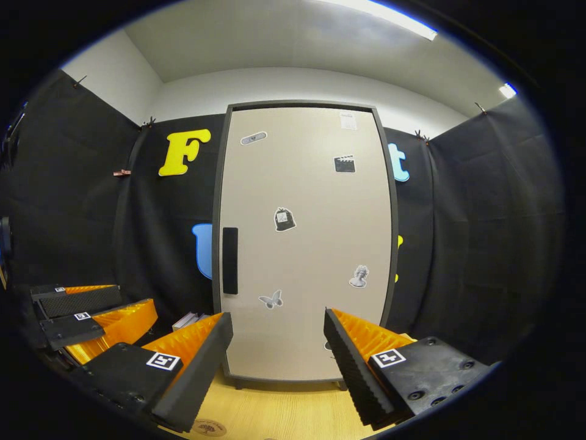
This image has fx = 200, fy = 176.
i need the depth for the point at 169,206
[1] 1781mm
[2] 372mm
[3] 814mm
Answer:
[3] 814mm
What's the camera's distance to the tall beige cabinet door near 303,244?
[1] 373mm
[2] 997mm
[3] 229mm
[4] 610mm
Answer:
[1] 373mm
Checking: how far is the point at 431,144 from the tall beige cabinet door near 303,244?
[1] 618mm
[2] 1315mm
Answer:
[2] 1315mm
